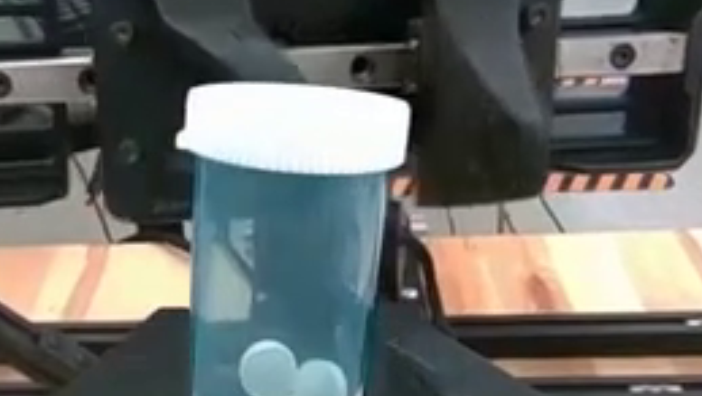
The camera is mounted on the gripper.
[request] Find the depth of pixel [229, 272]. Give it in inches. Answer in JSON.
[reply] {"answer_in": 3.9}
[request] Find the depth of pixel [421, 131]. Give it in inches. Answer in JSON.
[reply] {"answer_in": 7.7}
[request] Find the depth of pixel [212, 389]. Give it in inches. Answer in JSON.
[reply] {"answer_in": 3.9}
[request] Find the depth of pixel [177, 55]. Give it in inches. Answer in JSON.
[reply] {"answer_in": 6.8}
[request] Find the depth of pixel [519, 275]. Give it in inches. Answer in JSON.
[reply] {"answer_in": 25.1}
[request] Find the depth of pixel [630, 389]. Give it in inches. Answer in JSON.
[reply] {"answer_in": 20.8}
